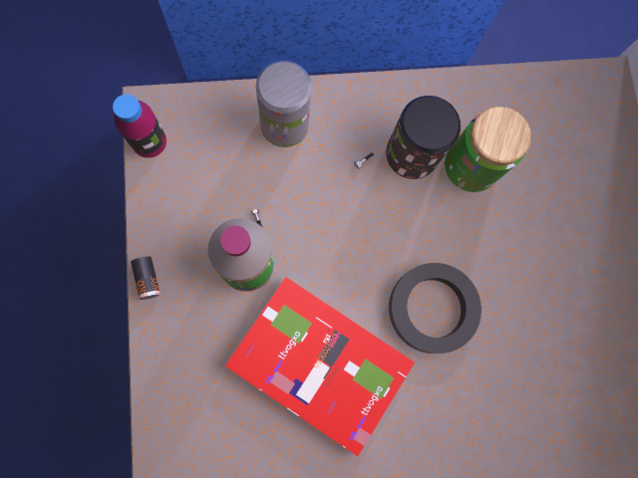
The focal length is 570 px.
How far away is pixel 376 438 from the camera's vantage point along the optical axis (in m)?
0.712

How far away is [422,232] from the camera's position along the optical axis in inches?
30.26

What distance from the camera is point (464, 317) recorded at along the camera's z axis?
0.729m

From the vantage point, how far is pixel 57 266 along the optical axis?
1.402m

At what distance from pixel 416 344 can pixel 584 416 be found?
239 millimetres

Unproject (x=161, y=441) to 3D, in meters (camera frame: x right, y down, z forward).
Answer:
(-0.192, 0.248, 0.699)

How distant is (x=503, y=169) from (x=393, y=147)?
14.0 cm

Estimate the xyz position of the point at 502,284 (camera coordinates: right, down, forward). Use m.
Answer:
(0.245, 0.060, 0.760)

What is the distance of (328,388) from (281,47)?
967 millimetres

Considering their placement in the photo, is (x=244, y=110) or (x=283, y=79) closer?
(x=283, y=79)

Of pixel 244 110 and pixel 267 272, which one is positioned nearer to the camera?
pixel 267 272

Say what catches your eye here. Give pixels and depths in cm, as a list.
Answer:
- bottle (139, 126): 68.6 cm
- battery (145, 278): 71.2 cm
- jar (487, 148): 66.9 cm
- can (284, 103): 66.5 cm

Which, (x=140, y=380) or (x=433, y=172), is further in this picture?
(x=433, y=172)

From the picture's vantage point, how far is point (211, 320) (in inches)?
28.79

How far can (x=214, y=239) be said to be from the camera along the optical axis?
624 millimetres

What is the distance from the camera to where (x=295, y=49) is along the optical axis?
1415mm

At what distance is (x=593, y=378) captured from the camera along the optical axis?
741mm

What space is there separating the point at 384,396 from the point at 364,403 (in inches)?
1.02
